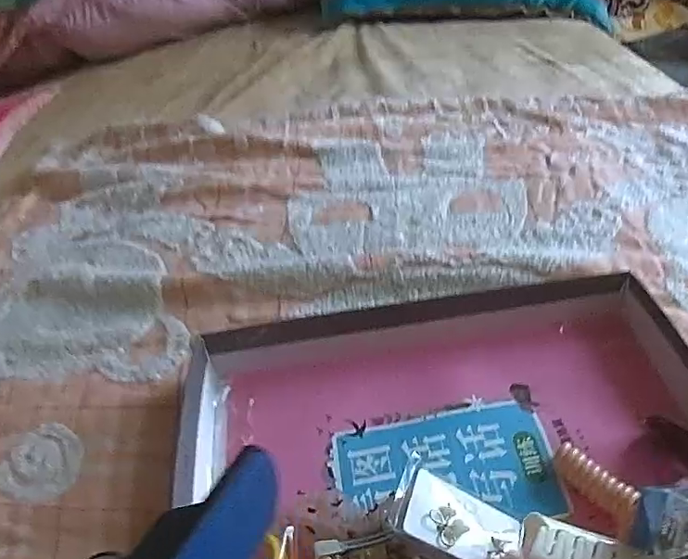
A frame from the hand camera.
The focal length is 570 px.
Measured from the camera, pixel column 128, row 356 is 0.41 m away.
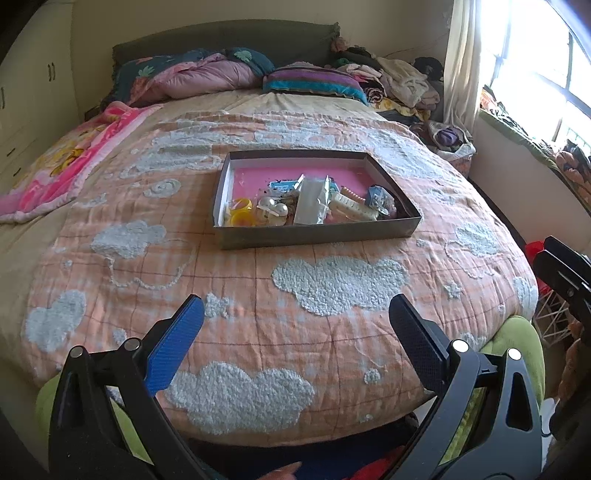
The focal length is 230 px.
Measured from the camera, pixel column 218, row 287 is 0.25 m away.
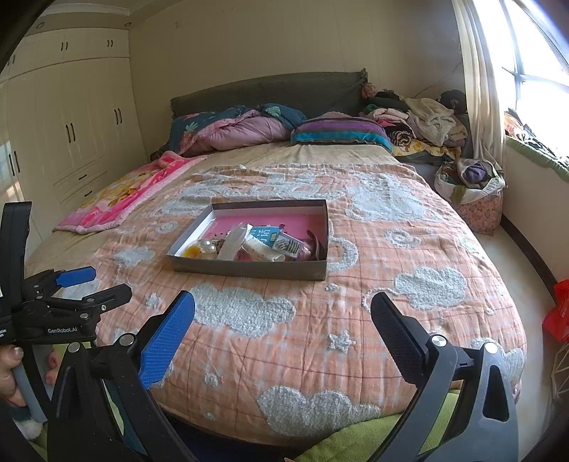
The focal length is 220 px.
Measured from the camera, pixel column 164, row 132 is 2.36 m away.
